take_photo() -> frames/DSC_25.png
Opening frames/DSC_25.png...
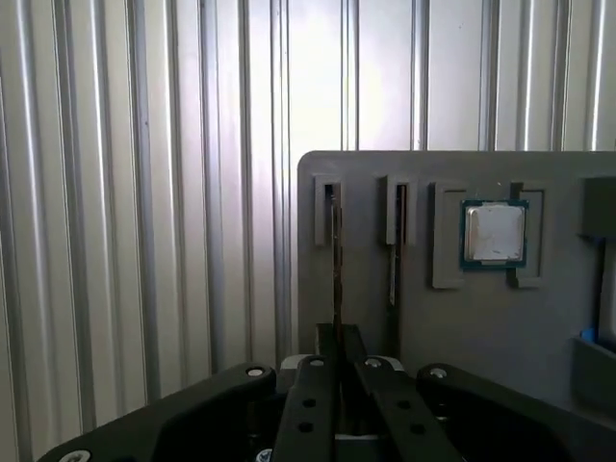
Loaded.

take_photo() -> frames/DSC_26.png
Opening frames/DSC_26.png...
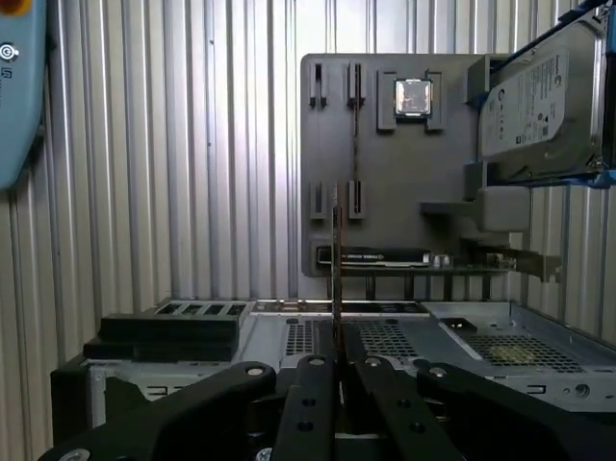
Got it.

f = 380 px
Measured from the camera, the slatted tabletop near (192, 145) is 372 mm away.
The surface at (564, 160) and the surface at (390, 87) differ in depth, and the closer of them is the surface at (564, 160).
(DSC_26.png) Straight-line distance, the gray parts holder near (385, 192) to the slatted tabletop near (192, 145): 194 mm.
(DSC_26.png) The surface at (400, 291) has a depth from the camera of 384 mm.
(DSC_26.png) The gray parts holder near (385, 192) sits 368 mm from the camera.
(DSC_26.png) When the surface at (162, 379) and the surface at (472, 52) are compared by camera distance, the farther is the surface at (472, 52).
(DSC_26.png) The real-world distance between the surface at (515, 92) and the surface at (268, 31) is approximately 229 mm.
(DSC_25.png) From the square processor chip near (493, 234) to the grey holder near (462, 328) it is 57 mm.
